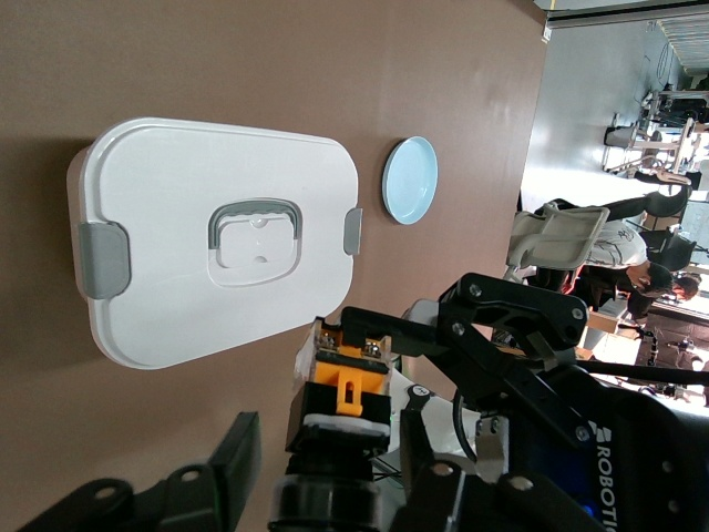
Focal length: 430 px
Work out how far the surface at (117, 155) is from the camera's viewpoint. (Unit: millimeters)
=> 348
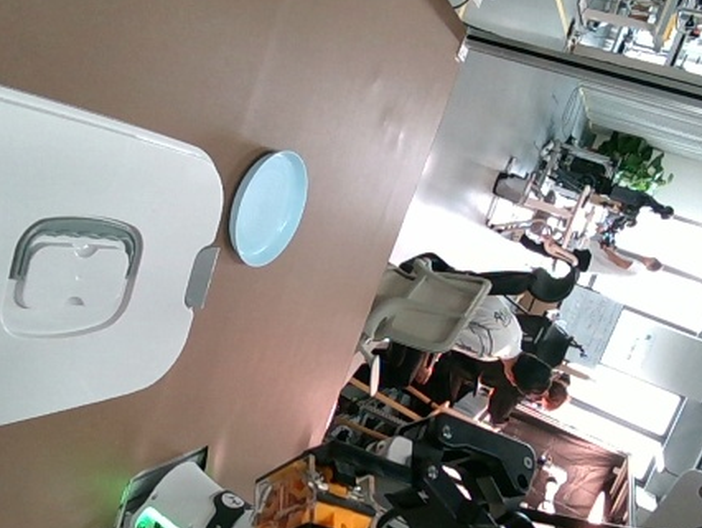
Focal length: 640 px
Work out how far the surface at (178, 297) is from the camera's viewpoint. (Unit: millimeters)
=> 608
